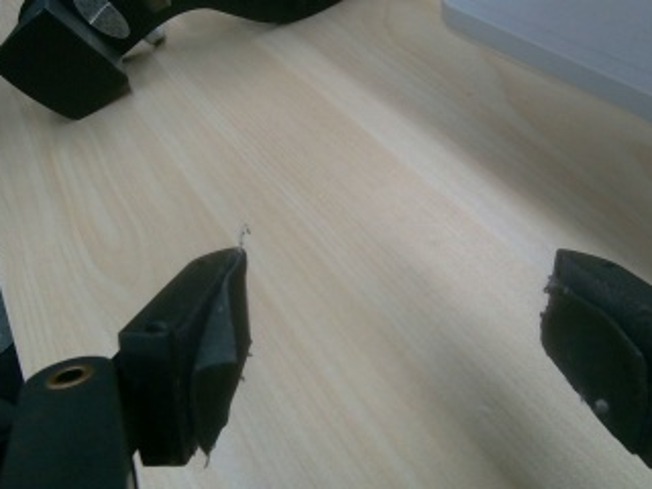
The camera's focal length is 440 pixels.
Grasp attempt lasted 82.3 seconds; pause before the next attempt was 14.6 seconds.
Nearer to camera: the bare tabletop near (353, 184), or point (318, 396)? point (318, 396)
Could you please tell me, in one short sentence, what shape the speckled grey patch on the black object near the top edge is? The speckled grey patch looks oval.
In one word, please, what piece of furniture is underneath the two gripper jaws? Table
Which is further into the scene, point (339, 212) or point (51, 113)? point (51, 113)
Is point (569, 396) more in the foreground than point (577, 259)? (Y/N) N
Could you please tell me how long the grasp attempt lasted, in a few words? 82.3 seconds
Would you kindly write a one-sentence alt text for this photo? Two black gripper jaws are open above a pale wood-grain table.
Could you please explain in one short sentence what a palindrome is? A palindrome is a word or phrase that reads the same backwards as forwards.
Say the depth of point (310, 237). 0.189 m
